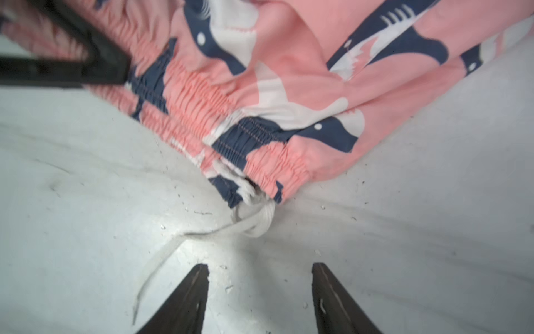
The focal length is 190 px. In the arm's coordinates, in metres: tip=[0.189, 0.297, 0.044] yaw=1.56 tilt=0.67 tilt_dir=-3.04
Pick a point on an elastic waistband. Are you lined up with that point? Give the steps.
Elastic waistband: at (202, 95)
Spot straight below the gripper: (267, 258)
Error right in the picture: about -0.037 m
Error up in the picture: about 0.092 m
Picture right, in the arm's axes = (cos(yaw), sin(yaw)) = (cos(1.56), sin(1.56)) = (0.011, 1.000)
Picture up, in the arm's axes = (-sin(yaw), cos(yaw)) = (-1.000, 0.011)
Move = error right * picture right + error up * picture up = -0.037 * (0.011, 1.000) + 0.092 * (-1.000, 0.011) = (-0.092, -0.036) m
Target = tip + move = (0.189, 0.297) + (-0.092, -0.036) = (0.097, 0.261) m
Distance to move = sqrt((-0.092)^2 + (-0.036)^2) = 0.099 m
Lined up (within 0.02 m)? 0.099 >= 0.02, so no
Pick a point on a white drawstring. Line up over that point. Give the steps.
White drawstring: at (254, 224)
Spot straight below the gripper: (267, 258)
Error right in the picture: about -0.010 m
Error up in the picture: about 0.021 m
Picture right, in the arm's axes = (cos(yaw), sin(yaw)) = (cos(1.56), sin(1.56)) = (0.011, 1.000)
Picture up, in the arm's axes = (-sin(yaw), cos(yaw)) = (-1.000, 0.011)
Move = error right * picture right + error up * picture up = -0.010 * (0.011, 1.000) + 0.021 * (-1.000, 0.011) = (-0.021, -0.010) m
Target = tip + move = (0.189, 0.297) + (-0.021, -0.010) = (0.168, 0.287) m
Distance to move = sqrt((-0.021)^2 + (-0.010)^2) = 0.023 m
Already lined up (within 0.02 m)? 0.023 >= 0.02, so no
